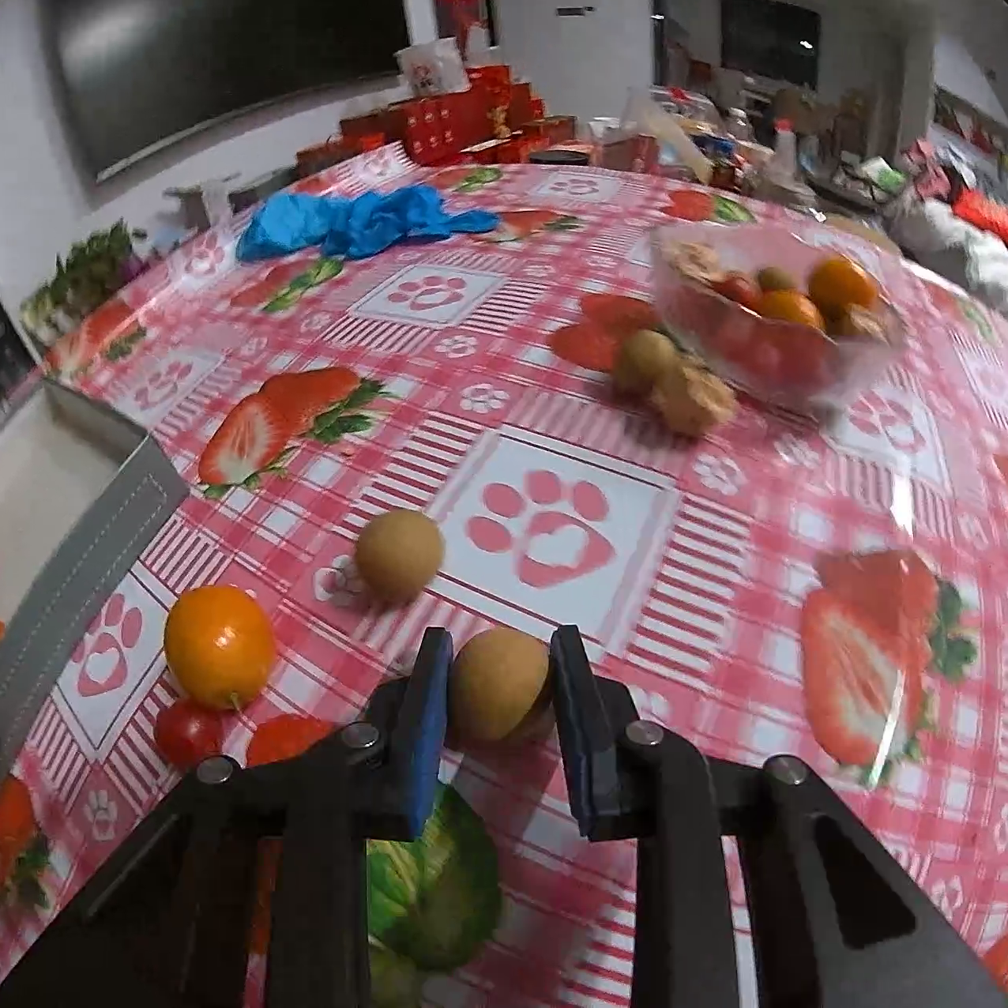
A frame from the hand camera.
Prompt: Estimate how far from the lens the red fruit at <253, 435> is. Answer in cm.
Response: 20

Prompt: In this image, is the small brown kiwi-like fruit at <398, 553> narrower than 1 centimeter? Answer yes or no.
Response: no

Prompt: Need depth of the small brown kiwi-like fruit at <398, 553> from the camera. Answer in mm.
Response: 129

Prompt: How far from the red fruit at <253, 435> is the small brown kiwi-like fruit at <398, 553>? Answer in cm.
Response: 12

